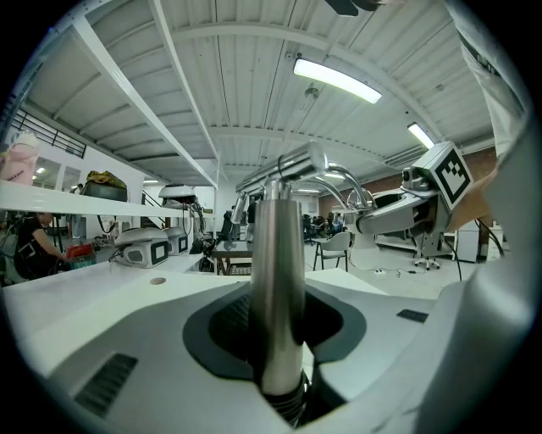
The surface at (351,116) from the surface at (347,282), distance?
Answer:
279 cm.
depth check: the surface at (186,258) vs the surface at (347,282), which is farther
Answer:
The surface at (186,258).
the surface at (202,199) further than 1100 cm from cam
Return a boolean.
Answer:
False
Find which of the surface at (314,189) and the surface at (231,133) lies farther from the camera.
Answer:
The surface at (314,189).
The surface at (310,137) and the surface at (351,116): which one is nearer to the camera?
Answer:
The surface at (351,116).
